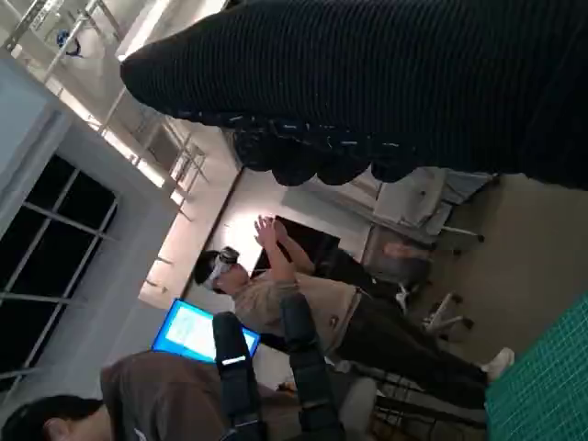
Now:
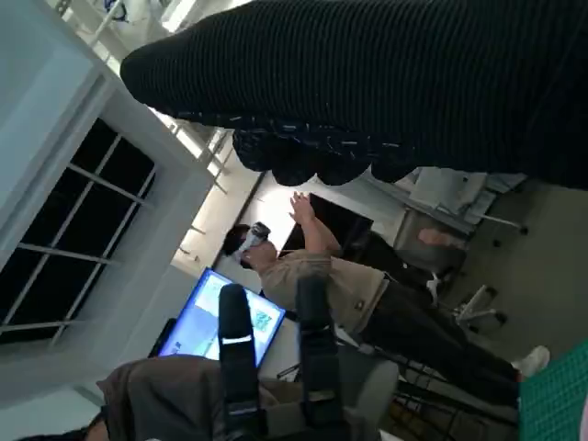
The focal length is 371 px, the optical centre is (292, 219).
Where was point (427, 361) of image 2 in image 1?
[404, 372]
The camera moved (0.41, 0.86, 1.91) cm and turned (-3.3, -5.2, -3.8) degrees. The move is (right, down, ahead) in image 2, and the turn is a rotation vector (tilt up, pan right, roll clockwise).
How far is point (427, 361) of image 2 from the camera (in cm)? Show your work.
Match in image 1: (404, 372)
Lens distortion: small
Corrected for the turn = (404, 372) rotated by (3.3, 5.2, 3.8) degrees = (429, 360)
Parallax in x = 429 - 427 = 2 px, too small to triangulate
Depth ≈ 135.1 cm
